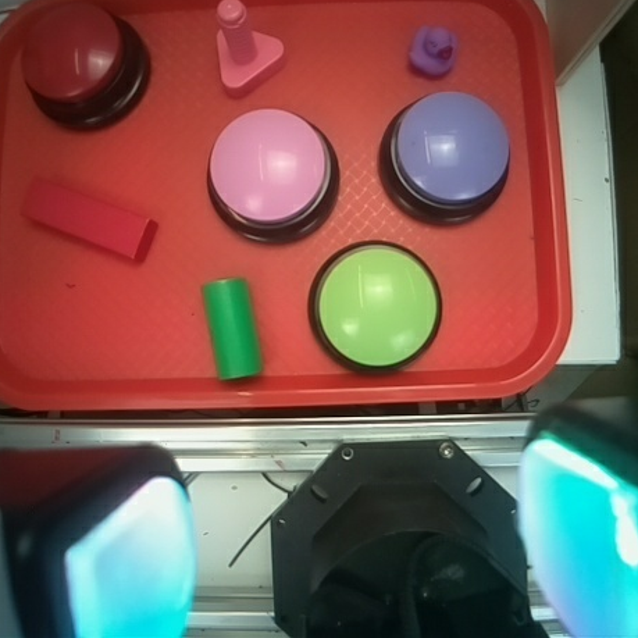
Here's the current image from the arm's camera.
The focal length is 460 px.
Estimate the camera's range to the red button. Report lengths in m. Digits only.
0.28
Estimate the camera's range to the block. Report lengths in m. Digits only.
0.29
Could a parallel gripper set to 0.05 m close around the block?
Yep
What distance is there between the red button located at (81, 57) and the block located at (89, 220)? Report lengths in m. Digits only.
0.11
